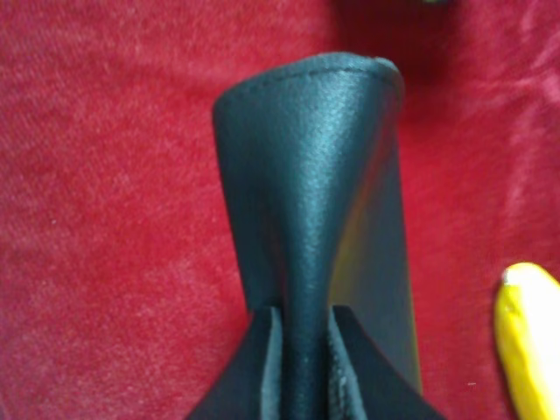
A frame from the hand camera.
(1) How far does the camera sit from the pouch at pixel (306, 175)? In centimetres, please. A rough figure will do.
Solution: 11 cm
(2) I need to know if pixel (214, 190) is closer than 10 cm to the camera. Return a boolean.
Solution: false
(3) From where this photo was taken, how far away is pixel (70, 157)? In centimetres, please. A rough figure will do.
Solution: 24 cm
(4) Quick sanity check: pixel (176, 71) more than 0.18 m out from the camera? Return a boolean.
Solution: true
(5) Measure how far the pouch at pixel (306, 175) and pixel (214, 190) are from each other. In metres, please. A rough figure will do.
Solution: 0.14 m
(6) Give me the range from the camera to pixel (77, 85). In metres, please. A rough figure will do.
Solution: 0.24 m
